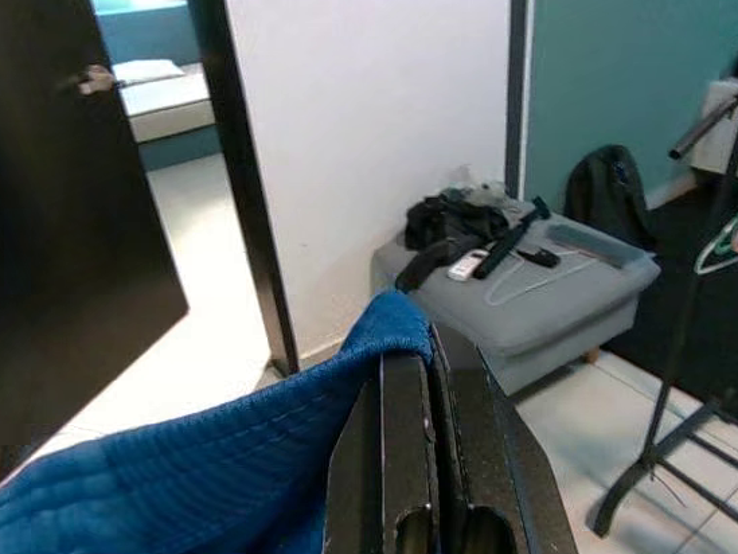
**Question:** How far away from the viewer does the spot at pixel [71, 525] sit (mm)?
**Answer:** 96

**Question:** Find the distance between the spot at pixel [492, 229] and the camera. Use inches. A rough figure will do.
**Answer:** 49

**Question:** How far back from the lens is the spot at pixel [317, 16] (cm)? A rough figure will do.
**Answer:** 108

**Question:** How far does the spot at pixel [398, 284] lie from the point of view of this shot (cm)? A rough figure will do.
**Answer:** 124

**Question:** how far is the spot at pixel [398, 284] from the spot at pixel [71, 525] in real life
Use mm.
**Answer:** 1149

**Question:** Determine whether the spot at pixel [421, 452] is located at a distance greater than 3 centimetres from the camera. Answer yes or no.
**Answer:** Yes.

